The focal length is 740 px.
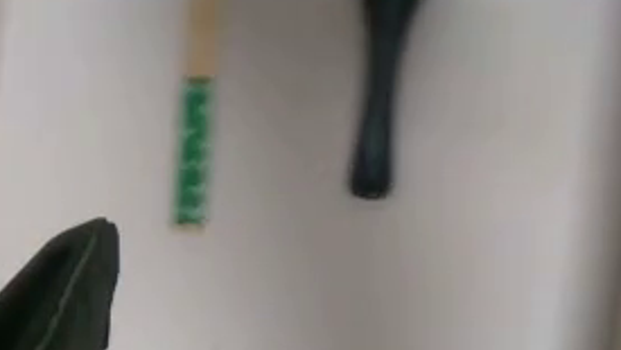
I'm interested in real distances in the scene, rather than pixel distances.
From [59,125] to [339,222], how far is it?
0.524 ft

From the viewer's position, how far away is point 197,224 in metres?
0.403

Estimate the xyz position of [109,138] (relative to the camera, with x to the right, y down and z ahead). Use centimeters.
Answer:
(-10.8, -1.9, 40.8)

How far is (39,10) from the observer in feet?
1.348

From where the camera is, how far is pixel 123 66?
16.15 inches

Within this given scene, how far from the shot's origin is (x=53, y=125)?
0.408 m

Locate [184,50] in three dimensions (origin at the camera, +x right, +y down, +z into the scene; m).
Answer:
(-0.067, -0.066, 0.410)

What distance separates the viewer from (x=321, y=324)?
39.6 centimetres

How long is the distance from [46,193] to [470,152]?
229 mm

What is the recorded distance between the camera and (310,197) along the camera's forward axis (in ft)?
1.317

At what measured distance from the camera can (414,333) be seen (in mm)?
392

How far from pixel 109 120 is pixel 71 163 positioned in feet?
0.102

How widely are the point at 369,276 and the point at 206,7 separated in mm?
169

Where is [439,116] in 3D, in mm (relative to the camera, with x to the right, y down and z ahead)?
(69, -31, 397)

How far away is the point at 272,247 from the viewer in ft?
1.313

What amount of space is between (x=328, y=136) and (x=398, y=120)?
0.127 ft

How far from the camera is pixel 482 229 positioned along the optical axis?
15.38 inches

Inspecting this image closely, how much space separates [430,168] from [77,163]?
0.624 ft
